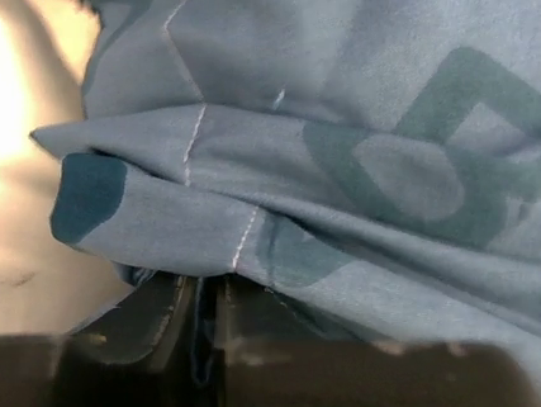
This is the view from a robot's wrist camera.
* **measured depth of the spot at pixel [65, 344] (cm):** 3.3
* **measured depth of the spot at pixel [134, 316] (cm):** 8.5
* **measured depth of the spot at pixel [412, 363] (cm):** 3.4
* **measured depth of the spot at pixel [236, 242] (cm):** 10.8
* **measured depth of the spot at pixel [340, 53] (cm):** 11.4
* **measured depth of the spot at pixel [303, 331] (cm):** 7.9
